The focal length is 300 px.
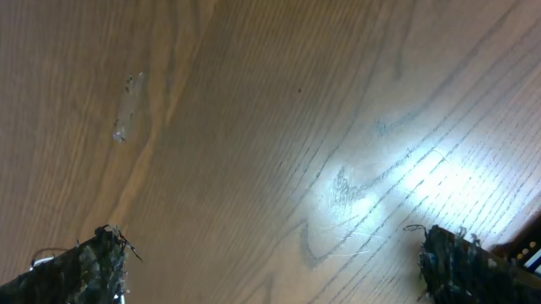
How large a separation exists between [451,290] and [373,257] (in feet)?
0.92

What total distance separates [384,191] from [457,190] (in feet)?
0.24

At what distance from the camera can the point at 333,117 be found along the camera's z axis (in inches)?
11.54

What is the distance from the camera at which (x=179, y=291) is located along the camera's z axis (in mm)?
386

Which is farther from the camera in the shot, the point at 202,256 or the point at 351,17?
the point at 202,256

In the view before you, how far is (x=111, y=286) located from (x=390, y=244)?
31.0 cm

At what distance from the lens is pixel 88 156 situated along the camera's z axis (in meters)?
0.33

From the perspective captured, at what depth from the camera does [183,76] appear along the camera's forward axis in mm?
293

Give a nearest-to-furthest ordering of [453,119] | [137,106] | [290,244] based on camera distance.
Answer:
[453,119], [137,106], [290,244]

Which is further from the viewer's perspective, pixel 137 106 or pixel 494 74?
pixel 137 106

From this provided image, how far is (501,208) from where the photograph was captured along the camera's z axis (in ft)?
1.01

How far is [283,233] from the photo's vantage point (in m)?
0.34

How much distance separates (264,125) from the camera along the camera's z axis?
30.2 centimetres

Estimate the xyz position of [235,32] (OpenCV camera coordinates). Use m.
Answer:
(-0.032, -0.110, 0.275)

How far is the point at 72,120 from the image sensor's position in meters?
0.32

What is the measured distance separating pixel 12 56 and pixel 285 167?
305 millimetres

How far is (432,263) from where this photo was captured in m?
0.09

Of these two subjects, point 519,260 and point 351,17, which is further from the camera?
point 519,260

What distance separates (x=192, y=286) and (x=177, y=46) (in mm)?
288

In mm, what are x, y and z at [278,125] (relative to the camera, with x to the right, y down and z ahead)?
(8, -26, 301)

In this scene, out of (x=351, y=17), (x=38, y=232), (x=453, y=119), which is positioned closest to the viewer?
(x=351, y=17)

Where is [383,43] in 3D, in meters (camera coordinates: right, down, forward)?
(0.100, -0.097, 0.267)

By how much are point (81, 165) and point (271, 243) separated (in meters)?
0.23
